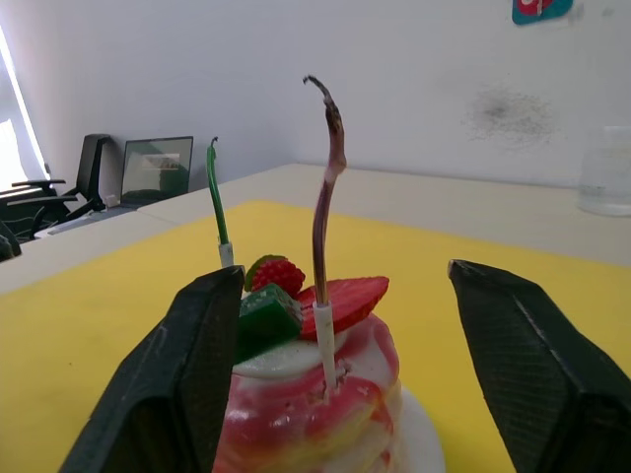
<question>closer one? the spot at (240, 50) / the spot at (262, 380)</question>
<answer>The spot at (262, 380).</answer>
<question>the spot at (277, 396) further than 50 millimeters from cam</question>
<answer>Yes.</answer>
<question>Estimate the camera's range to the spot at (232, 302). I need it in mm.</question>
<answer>98 millimeters.</answer>
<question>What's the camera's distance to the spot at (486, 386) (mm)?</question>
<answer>86 millimeters.</answer>
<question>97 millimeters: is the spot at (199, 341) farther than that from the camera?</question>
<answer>No.</answer>
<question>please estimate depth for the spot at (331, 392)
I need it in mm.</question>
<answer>115 millimeters.</answer>
